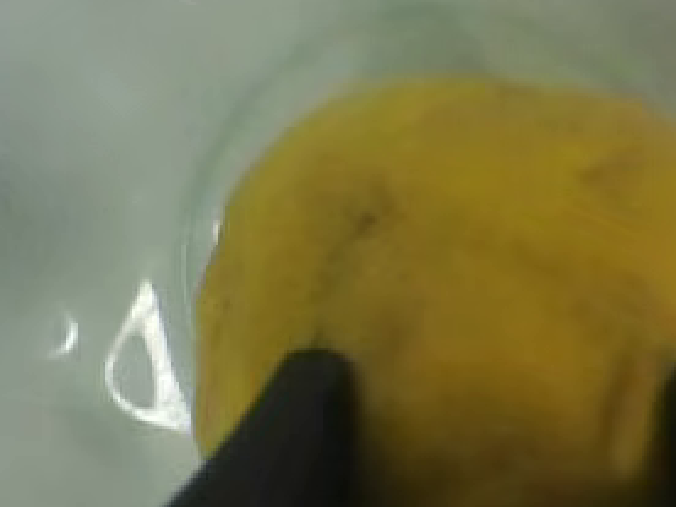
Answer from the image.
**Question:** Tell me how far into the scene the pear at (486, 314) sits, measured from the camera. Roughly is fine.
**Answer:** It's 0.12 metres away.

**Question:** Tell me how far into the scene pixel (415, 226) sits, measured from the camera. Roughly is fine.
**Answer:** It's 0.13 metres away.

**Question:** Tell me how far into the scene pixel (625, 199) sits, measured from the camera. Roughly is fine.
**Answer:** It's 0.13 metres away.

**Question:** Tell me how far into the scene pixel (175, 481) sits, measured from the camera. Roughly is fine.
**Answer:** It's 0.21 metres away.

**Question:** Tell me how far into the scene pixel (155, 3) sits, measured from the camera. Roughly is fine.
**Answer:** It's 0.20 metres away.

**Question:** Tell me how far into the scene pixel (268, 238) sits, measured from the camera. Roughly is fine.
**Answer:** It's 0.14 metres away.

